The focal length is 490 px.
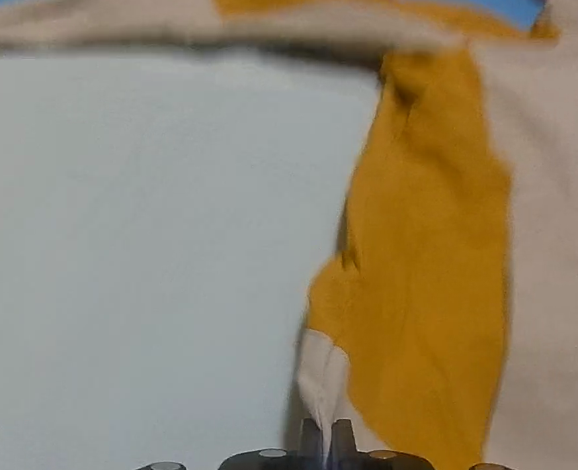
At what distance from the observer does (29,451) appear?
0.170m

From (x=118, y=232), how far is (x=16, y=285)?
0.206ft

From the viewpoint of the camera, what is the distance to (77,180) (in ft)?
0.942

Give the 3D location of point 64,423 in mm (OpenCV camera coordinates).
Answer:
(-97, 75, 181)

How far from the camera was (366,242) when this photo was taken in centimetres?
24.8

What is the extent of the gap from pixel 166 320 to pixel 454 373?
0.134 m

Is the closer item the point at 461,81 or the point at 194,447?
the point at 194,447

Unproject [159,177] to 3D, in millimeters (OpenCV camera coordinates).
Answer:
(-79, -37, 292)

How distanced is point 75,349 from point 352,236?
0.146 meters

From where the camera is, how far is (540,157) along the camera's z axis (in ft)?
1.105

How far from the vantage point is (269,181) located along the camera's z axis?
0.971ft

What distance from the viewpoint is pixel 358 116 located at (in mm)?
360

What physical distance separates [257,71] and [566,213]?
0.263 meters

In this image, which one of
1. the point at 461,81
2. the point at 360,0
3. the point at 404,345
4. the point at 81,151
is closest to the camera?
the point at 404,345

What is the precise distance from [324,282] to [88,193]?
15.4 cm

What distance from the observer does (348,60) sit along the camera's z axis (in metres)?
0.426

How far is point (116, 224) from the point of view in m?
0.262

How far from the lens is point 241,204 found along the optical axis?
28.0 cm

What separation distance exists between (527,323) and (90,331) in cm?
21.4

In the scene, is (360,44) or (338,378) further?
(360,44)

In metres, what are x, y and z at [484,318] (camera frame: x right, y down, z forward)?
(0.096, 0.040, 0.226)

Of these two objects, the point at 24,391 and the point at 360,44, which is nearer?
the point at 24,391

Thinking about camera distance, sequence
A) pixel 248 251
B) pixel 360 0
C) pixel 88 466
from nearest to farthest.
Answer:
pixel 88 466
pixel 248 251
pixel 360 0
